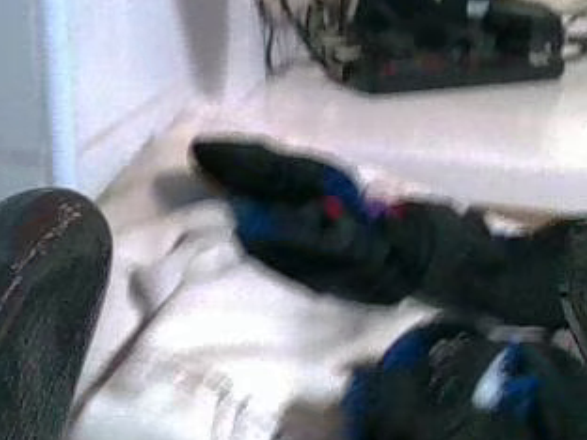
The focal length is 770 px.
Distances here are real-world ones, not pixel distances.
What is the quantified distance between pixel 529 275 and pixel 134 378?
182 mm

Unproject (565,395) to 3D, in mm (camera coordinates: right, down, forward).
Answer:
(75, 49, 218)

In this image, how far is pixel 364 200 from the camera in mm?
307

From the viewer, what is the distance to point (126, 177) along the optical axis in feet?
1.09

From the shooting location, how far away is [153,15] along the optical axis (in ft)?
1.54

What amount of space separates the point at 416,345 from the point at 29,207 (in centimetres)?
15.9

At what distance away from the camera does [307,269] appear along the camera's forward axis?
300 mm

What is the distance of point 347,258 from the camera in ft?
0.97

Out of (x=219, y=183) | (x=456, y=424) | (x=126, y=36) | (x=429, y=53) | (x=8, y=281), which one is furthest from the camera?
(x=429, y=53)

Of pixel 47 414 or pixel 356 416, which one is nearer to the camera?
pixel 47 414

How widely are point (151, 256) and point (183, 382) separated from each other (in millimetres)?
78

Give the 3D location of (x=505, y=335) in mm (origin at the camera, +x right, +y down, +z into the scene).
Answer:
(63, 34, 234)

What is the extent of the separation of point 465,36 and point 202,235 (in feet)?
1.92

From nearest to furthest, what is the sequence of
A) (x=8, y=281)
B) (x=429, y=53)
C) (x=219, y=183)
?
(x=8, y=281) → (x=219, y=183) → (x=429, y=53)

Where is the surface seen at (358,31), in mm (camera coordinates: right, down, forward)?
(70, -202, 811)

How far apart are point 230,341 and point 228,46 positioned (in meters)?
0.47

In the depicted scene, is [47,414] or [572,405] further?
[572,405]

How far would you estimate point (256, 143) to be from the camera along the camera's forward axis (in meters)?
0.32

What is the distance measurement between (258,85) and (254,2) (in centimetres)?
8.0

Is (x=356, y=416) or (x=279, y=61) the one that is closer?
(x=356, y=416)

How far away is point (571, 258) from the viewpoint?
0.11 m

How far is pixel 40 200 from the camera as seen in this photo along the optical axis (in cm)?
8.9

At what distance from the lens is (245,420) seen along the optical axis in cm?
20.8
